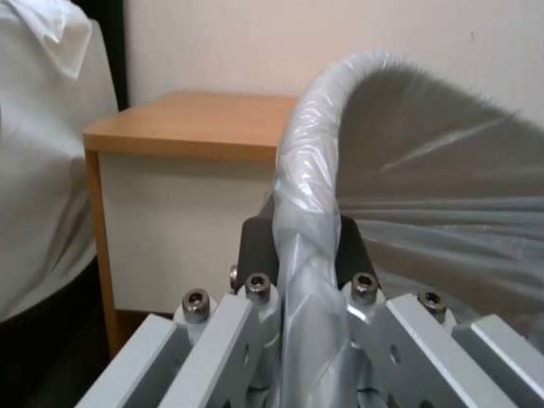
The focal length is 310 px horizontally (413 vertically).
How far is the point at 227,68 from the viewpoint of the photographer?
60.9cm

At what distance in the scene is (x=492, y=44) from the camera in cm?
60.0

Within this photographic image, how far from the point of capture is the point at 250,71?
2.003 feet

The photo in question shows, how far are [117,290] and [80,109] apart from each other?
19.7cm

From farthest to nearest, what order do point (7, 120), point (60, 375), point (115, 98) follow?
1. point (115, 98)
2. point (60, 375)
3. point (7, 120)

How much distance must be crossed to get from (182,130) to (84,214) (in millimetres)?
194

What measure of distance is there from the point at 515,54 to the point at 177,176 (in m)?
0.663

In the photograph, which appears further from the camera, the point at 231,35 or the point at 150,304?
the point at 231,35

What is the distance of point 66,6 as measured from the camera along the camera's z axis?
396 mm

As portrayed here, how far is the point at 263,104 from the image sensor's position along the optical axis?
0.508 m

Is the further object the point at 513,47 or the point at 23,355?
the point at 513,47

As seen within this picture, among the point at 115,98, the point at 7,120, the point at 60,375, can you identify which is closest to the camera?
the point at 7,120

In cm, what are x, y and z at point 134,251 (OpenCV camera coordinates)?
(-15.4, 4.0, 34.5)

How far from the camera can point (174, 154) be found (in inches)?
11.70

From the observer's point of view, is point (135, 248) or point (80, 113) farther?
point (80, 113)

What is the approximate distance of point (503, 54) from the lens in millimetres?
605

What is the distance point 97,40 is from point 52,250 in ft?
0.965

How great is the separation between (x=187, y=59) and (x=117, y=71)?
0.435 ft

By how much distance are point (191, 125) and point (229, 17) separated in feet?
0.988

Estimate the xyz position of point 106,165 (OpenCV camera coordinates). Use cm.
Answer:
(-17.0, -3.0, 31.7)

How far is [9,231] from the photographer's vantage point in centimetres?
29.3

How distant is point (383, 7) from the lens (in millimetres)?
583

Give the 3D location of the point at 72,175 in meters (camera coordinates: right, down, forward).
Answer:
(-0.247, -0.027, 0.380)
